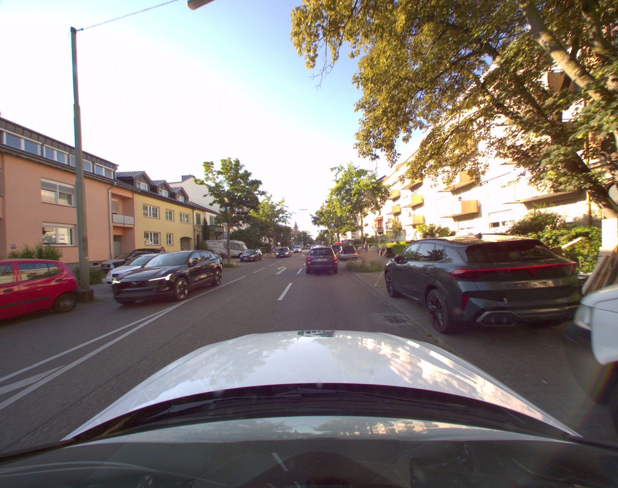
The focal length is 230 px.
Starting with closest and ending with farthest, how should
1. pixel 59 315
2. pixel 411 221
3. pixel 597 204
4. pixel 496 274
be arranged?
pixel 496 274, pixel 597 204, pixel 59 315, pixel 411 221

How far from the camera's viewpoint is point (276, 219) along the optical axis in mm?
39893

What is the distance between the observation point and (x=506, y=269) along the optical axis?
3199 mm

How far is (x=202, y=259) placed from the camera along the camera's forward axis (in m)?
9.30

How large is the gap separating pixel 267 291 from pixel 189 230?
3103 centimetres

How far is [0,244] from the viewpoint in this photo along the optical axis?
13862 mm

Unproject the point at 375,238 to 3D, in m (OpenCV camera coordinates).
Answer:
(14.82, -1.01, 55.32)

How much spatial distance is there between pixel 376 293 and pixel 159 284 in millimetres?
6599

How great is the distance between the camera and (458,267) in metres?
3.41

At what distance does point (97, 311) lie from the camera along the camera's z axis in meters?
6.42

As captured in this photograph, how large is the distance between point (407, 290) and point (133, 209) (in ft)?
91.3

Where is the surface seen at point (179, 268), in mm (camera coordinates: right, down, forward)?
(-4283, 819, 7416)

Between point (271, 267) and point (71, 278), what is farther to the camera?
point (271, 267)

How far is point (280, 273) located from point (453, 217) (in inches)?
807

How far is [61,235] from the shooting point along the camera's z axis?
1843 cm

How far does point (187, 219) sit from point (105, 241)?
45.6 feet

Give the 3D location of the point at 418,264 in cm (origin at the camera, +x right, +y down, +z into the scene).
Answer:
(210, 44, 461)

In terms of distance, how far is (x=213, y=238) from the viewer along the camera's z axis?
40.1 m

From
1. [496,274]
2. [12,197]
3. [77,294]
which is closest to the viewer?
[496,274]

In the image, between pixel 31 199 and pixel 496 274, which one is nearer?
pixel 496 274

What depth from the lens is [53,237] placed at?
54.2ft

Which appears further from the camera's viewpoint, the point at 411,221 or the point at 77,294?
the point at 411,221

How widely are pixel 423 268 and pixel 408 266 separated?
0.70 meters
